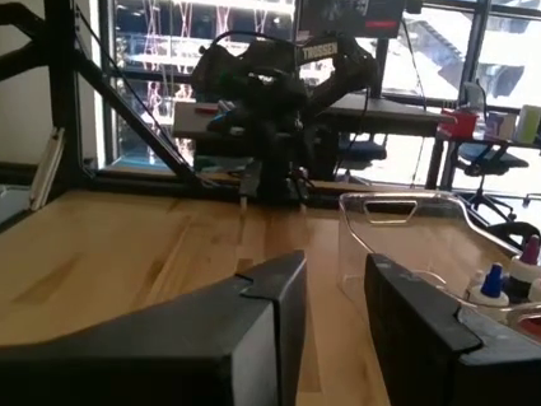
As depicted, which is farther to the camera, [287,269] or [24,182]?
[24,182]

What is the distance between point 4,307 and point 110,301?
0.308ft

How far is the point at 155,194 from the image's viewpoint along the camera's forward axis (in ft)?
2.489

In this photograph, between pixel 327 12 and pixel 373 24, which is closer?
pixel 373 24

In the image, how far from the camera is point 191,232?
24.19 inches

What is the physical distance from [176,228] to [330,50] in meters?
0.421

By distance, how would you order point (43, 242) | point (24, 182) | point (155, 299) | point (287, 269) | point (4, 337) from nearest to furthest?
point (287, 269), point (4, 337), point (155, 299), point (43, 242), point (24, 182)

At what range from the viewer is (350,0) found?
1.192m

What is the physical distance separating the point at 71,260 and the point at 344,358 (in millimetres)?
344

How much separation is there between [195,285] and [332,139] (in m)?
0.703

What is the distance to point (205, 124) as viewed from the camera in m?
1.111

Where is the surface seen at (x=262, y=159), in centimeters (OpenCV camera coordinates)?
(-1.3, -8.1, 77.6)

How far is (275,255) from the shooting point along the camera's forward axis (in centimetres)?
56.5

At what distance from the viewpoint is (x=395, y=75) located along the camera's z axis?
11.063 ft

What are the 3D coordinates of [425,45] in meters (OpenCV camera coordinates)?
(1.294, -1.315, 3.310)

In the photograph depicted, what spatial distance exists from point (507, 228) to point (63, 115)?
0.759 metres

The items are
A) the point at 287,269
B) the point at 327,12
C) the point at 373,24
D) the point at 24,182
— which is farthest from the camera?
the point at 327,12

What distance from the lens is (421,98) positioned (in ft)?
11.207

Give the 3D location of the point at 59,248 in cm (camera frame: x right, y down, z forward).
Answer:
(-26.6, 5.8, 54.0)

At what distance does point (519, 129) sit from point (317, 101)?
6.224 feet

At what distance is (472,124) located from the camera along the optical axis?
2.227m

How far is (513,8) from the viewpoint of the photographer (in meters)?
3.172

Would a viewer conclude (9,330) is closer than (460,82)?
Yes
